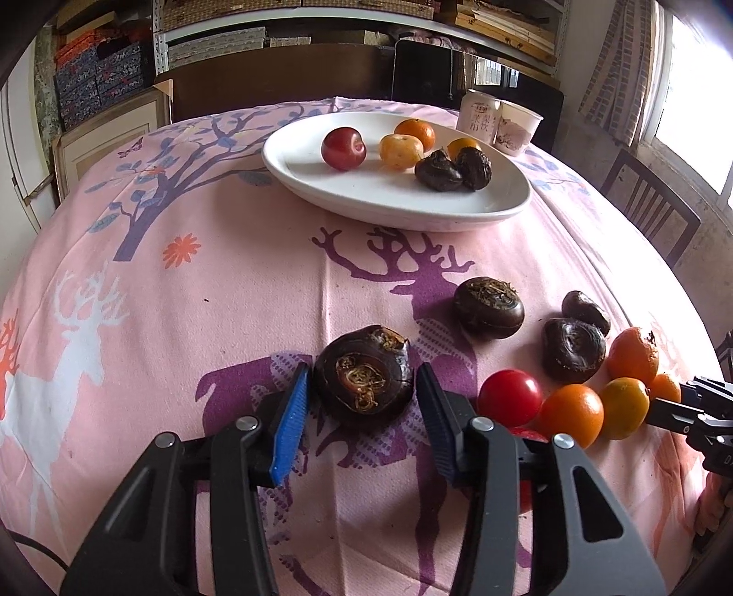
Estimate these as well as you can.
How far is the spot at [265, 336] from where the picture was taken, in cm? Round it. It's about 14 cm away.
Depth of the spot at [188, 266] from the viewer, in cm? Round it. Depth: 16 cm.
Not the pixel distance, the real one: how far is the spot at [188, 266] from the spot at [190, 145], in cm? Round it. 27 cm or so.
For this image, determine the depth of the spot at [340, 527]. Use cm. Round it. Depth: 8 cm.
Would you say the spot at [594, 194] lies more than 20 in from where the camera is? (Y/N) N
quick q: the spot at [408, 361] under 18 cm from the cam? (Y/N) Y
